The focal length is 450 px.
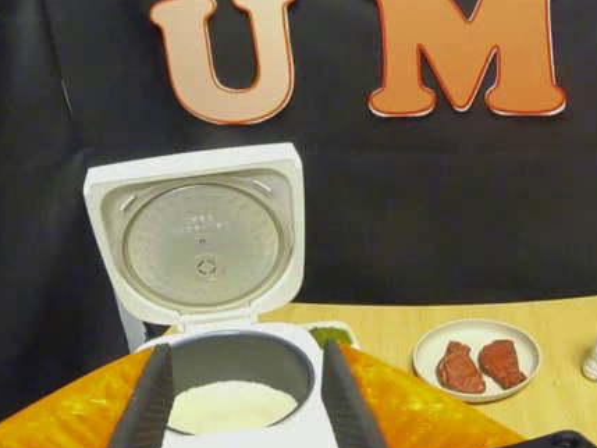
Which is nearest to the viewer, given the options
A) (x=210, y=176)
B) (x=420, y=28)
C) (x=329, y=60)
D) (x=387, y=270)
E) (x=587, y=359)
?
(x=210, y=176)

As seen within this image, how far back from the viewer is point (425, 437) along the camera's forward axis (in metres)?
0.095

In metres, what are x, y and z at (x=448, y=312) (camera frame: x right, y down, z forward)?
(0.281, 0.190, 0.784)

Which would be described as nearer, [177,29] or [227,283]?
[227,283]

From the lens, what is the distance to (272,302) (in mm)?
564

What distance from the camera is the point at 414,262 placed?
34.01 inches

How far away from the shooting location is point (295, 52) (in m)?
0.759

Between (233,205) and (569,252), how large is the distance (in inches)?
25.82

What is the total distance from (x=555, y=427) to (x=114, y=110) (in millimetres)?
1096

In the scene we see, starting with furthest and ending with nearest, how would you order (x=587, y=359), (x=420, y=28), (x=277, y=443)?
(x=420, y=28)
(x=587, y=359)
(x=277, y=443)

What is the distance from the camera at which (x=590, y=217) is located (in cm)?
69.5

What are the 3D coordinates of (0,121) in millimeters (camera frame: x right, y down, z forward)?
(-609, -225, 742)

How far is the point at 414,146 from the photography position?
0.767 meters

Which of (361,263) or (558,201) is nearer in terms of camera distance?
(558,201)

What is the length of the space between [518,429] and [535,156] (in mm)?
500

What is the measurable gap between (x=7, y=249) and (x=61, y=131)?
353 millimetres

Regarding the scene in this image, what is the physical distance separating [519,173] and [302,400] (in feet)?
1.823

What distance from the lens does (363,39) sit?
0.708 metres

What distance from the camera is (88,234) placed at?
101.8 centimetres

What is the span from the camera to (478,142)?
725 millimetres

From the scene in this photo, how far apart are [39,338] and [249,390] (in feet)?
1.944

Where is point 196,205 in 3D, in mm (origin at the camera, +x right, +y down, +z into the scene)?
(-108, -22, 466)
